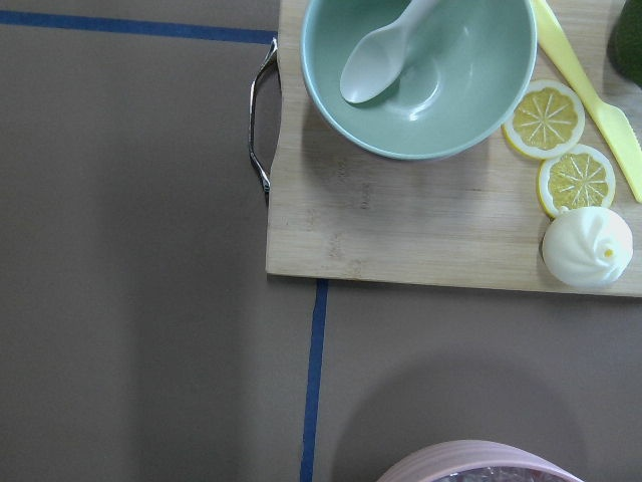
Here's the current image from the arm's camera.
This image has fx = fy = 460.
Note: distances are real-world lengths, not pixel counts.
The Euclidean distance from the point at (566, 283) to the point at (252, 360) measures 23.7 cm.
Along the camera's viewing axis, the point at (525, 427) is 36.0 cm out.
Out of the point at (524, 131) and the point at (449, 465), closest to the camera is the point at (449, 465).
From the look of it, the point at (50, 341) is 35.7 cm from the camera.
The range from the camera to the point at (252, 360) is 35.8 cm.
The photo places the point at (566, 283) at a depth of 32.9 cm.
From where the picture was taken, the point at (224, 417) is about 35.9 cm away.
